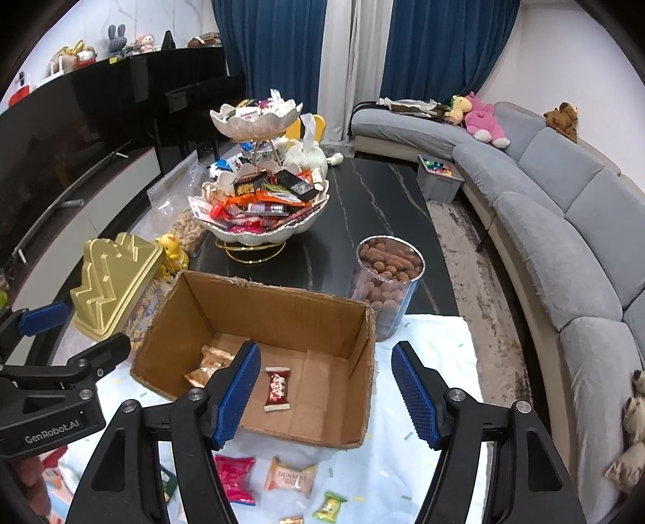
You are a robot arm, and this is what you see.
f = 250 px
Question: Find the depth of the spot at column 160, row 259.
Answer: 14.2 inches

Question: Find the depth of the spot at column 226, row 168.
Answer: 25.1 inches

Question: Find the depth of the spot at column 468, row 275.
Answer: 42.1 inches

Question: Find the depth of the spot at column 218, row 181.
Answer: 20.2 inches

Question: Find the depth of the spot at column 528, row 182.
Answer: 42.3 inches

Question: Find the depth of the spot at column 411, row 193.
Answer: 29.3 inches

